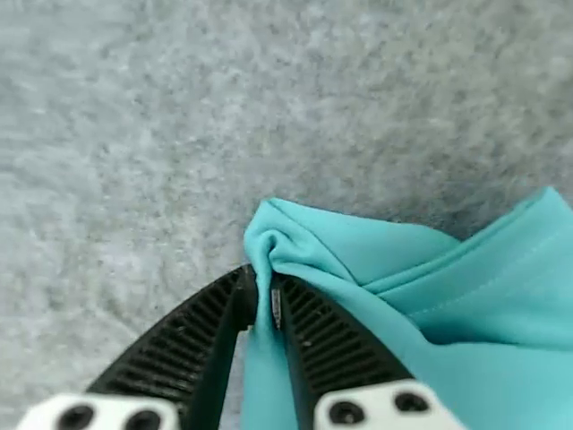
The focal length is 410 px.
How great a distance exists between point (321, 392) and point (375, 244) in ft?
0.15

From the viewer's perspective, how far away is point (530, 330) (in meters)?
0.12

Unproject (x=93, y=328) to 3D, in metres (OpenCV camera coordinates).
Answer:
(-0.057, 0.037, 0.127)

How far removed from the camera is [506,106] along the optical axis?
0.11 metres

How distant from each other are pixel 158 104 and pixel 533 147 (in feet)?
0.33

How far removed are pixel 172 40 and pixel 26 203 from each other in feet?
0.20

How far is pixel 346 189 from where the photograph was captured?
11.5 cm

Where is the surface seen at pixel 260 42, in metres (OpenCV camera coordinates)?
(-0.004, -0.042, 0.102)

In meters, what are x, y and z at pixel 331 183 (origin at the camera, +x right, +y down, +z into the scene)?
(0.016, -0.008, 0.114)

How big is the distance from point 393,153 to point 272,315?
5.7 cm

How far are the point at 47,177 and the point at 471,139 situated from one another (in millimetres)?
116

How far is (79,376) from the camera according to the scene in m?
0.13

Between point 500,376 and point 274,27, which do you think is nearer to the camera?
point 274,27

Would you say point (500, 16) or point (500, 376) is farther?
point (500, 376)

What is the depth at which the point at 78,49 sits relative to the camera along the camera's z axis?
0.10 meters

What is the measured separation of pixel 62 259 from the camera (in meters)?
0.12

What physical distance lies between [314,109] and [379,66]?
1.9 cm

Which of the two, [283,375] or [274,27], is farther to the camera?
[283,375]

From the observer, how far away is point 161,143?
0.358 feet

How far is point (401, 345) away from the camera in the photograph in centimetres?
11.7

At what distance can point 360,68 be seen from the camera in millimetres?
105
